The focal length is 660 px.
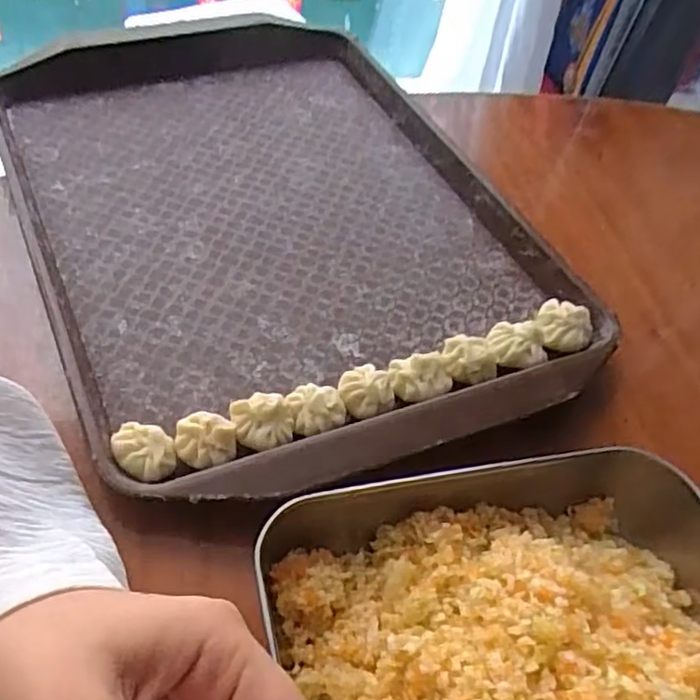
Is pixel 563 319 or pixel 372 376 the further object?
pixel 563 319

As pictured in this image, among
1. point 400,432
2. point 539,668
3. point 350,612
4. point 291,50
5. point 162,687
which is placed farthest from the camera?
point 291,50

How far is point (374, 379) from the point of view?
344mm

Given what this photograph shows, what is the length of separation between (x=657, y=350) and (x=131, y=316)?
31.6cm

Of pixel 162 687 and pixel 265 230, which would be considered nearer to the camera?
pixel 162 687

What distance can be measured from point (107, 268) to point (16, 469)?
168 millimetres

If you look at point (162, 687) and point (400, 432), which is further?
point (400, 432)

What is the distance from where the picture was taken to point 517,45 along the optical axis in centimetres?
136.1

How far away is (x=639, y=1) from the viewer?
124.4 cm

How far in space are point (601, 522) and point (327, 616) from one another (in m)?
0.14

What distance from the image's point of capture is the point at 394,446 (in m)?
0.31

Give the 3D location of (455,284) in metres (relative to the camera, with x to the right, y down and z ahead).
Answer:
(0.063, -0.039, 0.433)

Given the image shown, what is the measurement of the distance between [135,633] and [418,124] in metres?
0.45

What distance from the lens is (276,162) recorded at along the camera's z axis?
49.4 centimetres

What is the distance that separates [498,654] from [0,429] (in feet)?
0.71

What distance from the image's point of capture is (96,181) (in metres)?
0.44

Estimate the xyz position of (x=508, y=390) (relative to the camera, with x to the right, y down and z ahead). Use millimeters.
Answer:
(78, 22, 345)

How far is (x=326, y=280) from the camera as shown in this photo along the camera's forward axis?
1.364 feet

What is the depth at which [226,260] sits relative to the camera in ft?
1.35

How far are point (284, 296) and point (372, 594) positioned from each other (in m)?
0.20

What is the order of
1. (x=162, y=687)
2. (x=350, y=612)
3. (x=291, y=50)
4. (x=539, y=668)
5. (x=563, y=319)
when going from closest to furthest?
1. (x=162, y=687)
2. (x=539, y=668)
3. (x=350, y=612)
4. (x=563, y=319)
5. (x=291, y=50)

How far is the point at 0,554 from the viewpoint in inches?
8.01

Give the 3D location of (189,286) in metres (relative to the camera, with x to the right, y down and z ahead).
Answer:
(-0.097, -0.037, 0.391)
